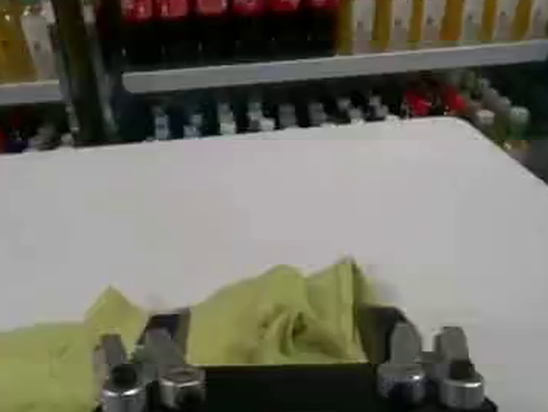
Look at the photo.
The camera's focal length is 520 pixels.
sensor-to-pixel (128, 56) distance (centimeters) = 99.8
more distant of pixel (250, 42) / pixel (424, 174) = pixel (250, 42)
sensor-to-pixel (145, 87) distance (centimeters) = 100.7
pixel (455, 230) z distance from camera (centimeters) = 38.9
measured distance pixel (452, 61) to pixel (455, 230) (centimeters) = 75.8
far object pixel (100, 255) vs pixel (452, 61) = pixel (452, 61)
